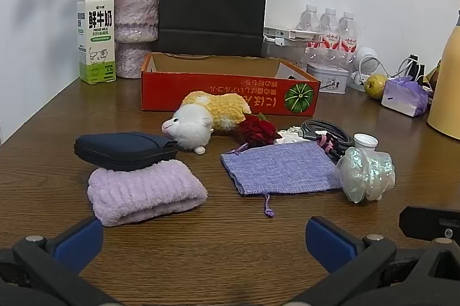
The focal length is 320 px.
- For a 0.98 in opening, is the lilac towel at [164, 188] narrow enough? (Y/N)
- N
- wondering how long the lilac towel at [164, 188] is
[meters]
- ~0.104 m
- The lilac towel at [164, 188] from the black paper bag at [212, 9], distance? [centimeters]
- ~57.3 cm
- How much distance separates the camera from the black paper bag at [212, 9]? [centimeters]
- ~72.0 cm
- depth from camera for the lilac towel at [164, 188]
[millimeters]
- ~275 mm
